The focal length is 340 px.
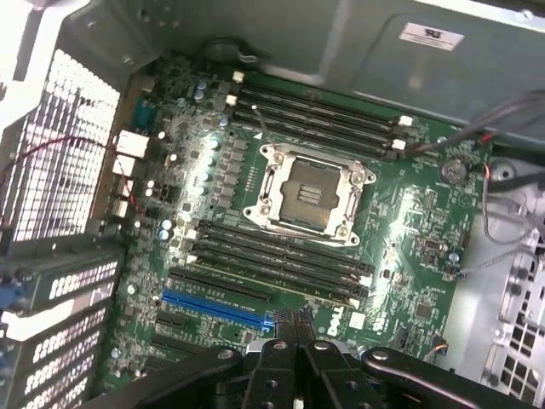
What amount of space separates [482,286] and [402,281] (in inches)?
3.15

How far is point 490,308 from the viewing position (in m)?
0.305

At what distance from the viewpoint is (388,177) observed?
292 mm

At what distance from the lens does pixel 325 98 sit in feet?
0.962

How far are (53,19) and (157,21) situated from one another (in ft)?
0.263

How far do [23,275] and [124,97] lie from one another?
0.495 ft

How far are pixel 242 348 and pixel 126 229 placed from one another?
0.146 m

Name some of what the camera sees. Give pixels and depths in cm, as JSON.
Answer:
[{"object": "processor socket", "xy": [306, 188], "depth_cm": 29.1}]

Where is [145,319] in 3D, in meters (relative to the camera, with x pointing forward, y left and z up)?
(0.296, 0.112, -0.098)

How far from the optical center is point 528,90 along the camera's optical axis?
8.29 inches

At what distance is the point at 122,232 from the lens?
11.69 inches

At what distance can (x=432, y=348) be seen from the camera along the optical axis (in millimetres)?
287

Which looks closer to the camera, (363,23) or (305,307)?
(363,23)

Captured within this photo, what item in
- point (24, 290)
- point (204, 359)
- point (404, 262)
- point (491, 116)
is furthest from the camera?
point (404, 262)

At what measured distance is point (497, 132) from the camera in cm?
28.0

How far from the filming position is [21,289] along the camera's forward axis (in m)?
0.184

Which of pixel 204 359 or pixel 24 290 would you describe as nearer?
pixel 204 359

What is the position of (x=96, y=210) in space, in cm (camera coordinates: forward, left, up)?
(26.7, 14.0, -0.1)
